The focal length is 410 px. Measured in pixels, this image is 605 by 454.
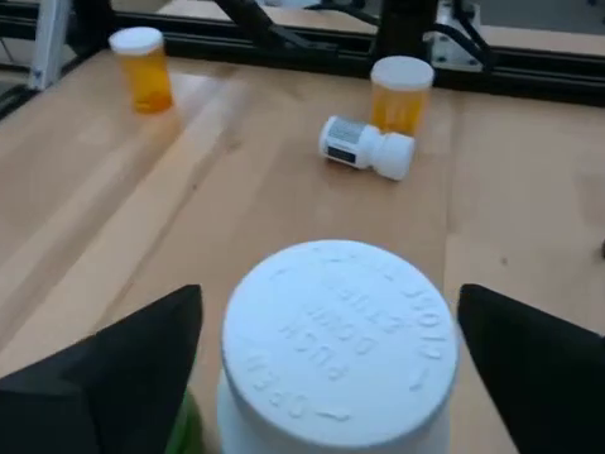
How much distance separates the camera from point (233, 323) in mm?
88

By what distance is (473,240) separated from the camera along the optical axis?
28.0cm

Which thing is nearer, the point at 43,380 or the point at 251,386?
the point at 43,380

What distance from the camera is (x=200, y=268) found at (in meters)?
0.26

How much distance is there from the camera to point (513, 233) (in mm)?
285

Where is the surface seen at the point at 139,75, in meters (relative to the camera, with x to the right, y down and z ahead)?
(-0.148, -0.138, 0.368)

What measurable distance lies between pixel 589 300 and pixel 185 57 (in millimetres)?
458

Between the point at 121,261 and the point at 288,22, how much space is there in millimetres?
397

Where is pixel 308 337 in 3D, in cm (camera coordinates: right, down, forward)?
(0.1, 2.3, 8.4)

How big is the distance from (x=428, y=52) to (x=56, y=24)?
39.5 centimetres

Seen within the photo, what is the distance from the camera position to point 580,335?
0.245 ft

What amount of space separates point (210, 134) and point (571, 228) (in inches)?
11.60

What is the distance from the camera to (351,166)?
337 mm

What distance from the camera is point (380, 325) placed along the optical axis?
8.6 centimetres

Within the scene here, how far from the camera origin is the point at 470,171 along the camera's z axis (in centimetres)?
33.3

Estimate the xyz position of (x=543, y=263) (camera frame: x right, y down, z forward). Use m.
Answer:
(0.154, 0.024, 0.266)

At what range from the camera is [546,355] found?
0.07m

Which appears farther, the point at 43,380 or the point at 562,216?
the point at 562,216

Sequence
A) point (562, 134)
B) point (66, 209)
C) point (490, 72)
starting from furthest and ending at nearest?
point (490, 72) > point (562, 134) > point (66, 209)

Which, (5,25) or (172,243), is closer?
(172,243)

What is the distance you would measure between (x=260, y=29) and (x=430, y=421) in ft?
1.44

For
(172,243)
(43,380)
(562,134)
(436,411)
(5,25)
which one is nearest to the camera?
(43,380)

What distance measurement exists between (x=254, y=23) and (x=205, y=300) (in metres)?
0.32
